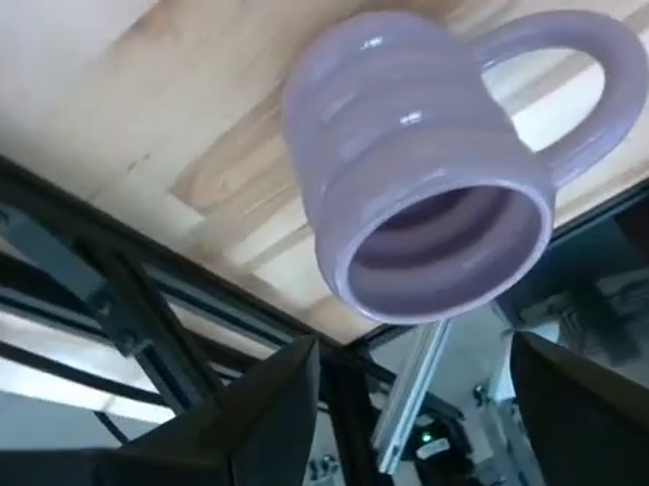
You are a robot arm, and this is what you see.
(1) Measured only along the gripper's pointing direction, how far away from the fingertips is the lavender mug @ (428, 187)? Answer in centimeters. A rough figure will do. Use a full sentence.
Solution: To be level with the lavender mug @ (428, 187), the gripper must still advance 4 cm.
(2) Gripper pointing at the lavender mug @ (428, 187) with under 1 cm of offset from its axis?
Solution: No
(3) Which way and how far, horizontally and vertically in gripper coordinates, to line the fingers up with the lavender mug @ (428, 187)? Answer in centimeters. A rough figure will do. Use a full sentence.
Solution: To center the lavender mug @ (428, 187) on the tool axis, the gripper moves 1 cm to the right and 3 cm up.
